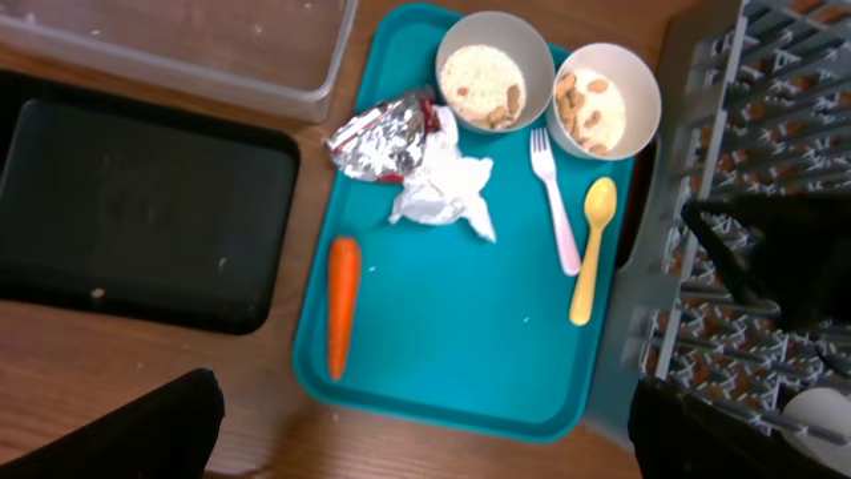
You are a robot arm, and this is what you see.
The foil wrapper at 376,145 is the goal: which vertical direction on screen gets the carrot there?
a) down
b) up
b
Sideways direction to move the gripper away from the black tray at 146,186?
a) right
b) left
a
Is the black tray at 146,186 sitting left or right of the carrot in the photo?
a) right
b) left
b
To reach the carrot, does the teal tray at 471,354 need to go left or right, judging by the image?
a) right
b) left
b
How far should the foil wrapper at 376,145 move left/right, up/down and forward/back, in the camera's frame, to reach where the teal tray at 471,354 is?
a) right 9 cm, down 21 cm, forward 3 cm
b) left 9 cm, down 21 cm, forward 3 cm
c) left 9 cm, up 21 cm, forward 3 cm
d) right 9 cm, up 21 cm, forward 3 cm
a
